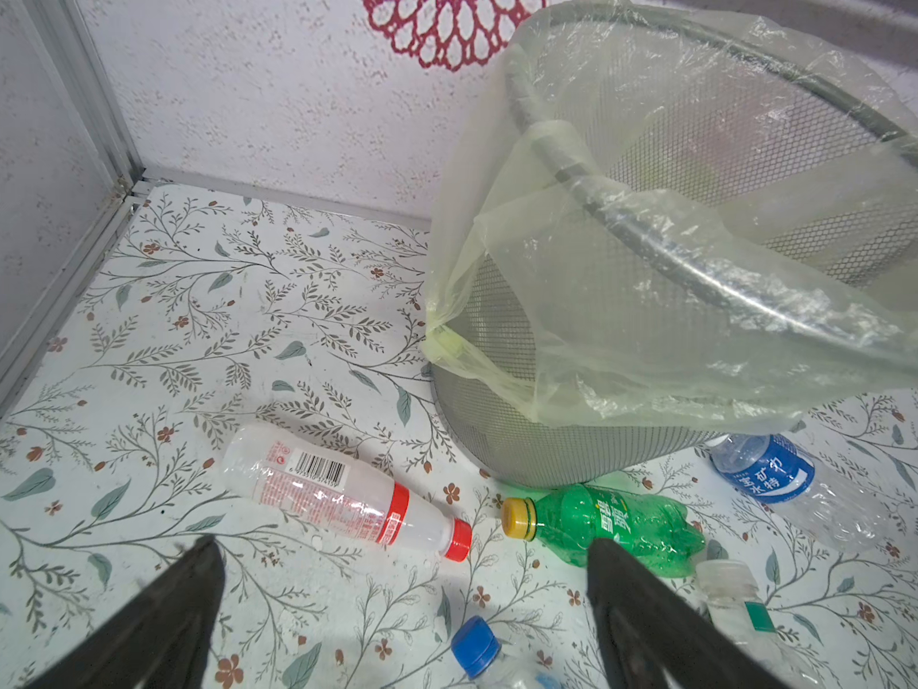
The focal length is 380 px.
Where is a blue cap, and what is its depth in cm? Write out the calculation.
Position in the image: (474, 644)
Opposite edges: (456, 659), (492, 632)
Apparent span = sqrt((492 - 456)^2 + (659 - 632)^2) = 45 px
Physical span: about 3.0 cm
Depth = focal length * physical span / apparent span = 380 * 3.0 / 45 = 25.3 cm
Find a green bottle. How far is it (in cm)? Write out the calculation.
Position in the image: (582, 513)
Opposite edges: (501, 513), (704, 544)
Apparent span = sqrt((704 - 501)^2 + (544 - 513)^2) = 205 px
Physical span: about 17.2 cm
Depth = focal length * physical span / apparent span = 380 * 17.2 / 205 = 31.9 cm
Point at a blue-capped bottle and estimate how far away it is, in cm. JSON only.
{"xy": [765, 465], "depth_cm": 36.7}
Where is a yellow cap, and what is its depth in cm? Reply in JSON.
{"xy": [517, 513], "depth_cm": 31.5}
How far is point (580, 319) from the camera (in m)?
0.162
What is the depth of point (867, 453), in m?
0.454
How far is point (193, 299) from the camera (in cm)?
41.4
